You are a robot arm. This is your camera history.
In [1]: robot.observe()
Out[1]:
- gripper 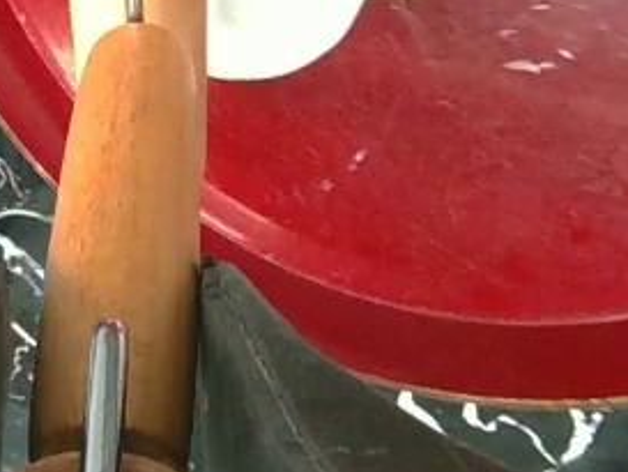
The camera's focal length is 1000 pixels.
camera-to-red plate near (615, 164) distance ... 10.6 in.
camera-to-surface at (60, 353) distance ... 5.0 in.
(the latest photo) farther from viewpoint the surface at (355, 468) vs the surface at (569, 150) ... The surface at (569, 150).
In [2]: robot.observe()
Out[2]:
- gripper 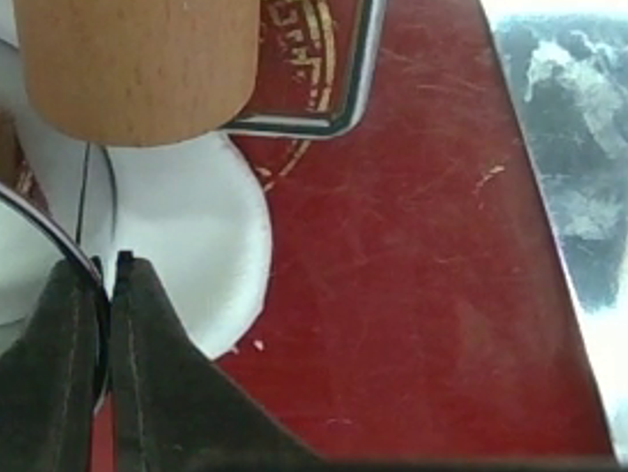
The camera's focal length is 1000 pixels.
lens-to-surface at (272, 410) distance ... 8.0 in.
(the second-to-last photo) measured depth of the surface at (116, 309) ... 5.3 in.
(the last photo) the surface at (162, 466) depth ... 3.0 in.
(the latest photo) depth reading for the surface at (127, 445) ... 3.3 in.
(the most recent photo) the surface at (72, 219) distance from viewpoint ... 5.6 in.
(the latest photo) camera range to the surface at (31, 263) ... 6.3 in.
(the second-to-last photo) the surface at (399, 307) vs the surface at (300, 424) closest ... The surface at (300, 424).
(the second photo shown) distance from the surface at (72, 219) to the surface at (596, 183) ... 3.2 in.
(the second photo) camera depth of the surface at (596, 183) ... 6.4 in.
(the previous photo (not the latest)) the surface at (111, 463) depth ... 3.9 in.
